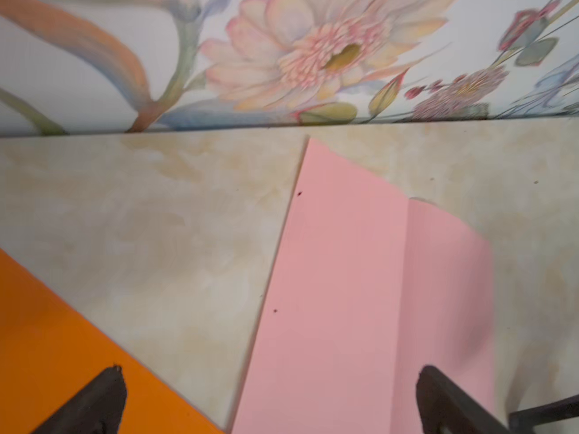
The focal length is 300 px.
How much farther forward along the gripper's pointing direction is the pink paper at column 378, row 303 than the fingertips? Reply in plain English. Close to 0.102 m.
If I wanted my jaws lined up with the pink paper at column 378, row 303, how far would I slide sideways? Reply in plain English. Maybe 0.076 m right.
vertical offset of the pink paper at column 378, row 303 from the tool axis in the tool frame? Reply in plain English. You'd move 0.060 m down.
